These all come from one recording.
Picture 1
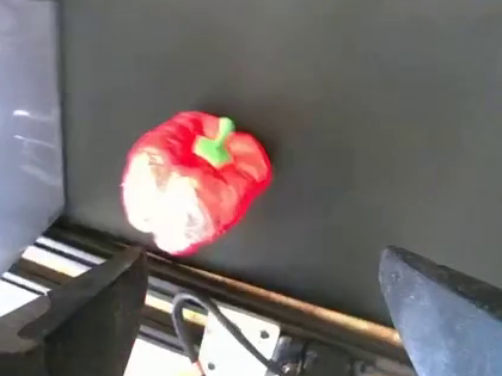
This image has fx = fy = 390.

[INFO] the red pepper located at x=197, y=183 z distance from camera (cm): 18
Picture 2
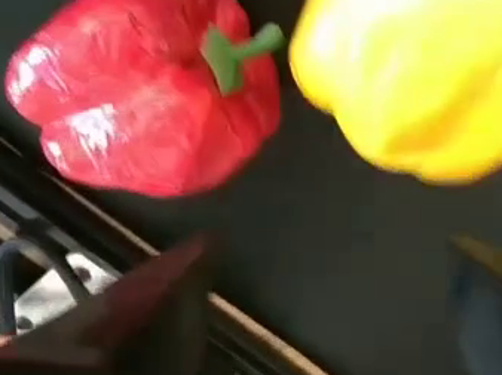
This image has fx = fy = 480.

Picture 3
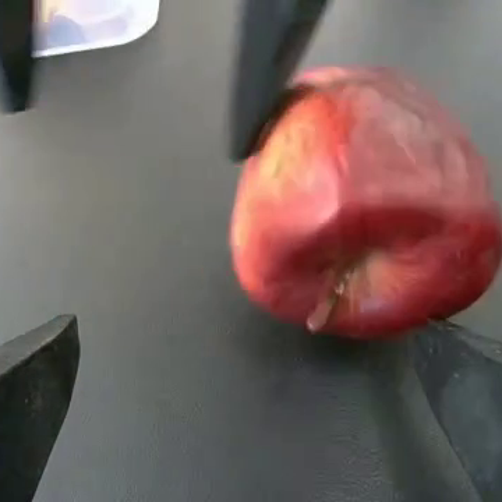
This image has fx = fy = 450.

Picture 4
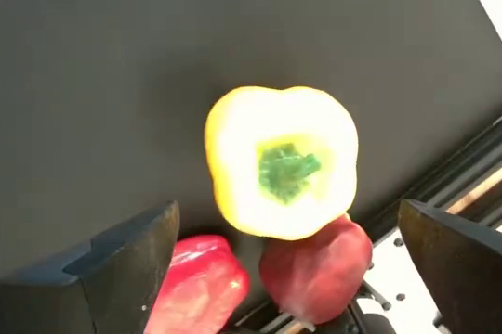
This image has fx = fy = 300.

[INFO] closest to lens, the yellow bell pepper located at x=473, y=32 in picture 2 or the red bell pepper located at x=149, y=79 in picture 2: yellow bell pepper
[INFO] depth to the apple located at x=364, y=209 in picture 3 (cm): 9
